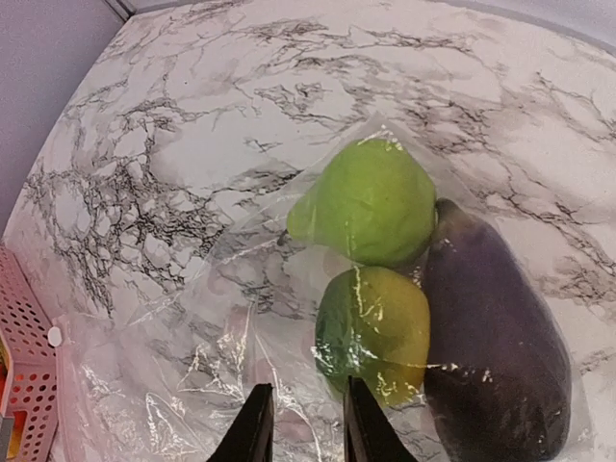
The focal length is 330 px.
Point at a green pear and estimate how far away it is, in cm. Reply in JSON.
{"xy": [367, 209], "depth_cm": 15.3}
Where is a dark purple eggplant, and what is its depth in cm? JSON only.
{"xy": [497, 387], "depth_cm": 10.9}
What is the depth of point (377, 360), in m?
0.129
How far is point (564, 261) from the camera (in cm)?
16.8
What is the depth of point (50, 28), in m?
0.413
